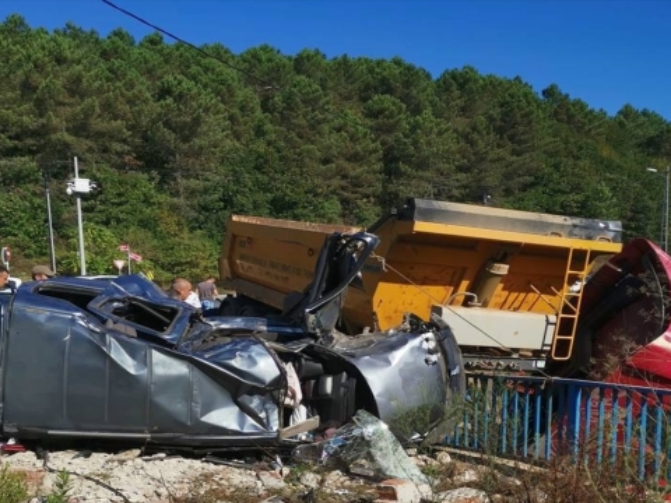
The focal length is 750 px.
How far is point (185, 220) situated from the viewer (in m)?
37.0

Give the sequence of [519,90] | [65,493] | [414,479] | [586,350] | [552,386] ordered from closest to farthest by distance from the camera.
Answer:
[65,493] < [414,479] < [552,386] < [586,350] < [519,90]

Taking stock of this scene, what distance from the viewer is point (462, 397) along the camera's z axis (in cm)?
530

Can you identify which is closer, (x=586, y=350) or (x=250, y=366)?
(x=250, y=366)

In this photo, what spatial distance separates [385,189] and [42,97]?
1873cm

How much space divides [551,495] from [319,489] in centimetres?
127

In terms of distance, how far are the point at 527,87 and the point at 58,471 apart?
2536 inches

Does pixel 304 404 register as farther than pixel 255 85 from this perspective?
No

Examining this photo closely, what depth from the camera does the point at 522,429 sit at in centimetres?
584

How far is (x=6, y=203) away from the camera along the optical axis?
105 feet

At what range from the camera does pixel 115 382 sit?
14.9 ft

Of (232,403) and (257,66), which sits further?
(257,66)

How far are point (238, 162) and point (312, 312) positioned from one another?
34774 millimetres

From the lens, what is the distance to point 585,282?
23.6 ft

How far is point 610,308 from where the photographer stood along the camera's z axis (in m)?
7.37

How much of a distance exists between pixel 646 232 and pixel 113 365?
4339 centimetres

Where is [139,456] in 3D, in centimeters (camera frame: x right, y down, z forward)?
(-122, 127, 467)

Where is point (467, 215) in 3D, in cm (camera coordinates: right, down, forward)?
(115, -31, 652)

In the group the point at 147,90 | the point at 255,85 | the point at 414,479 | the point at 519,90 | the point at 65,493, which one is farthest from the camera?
the point at 519,90

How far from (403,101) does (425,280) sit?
4787 cm

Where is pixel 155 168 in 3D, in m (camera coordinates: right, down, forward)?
(-9.22, -4.27, 38.56)

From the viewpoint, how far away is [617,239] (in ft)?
23.0

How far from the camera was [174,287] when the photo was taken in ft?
29.2
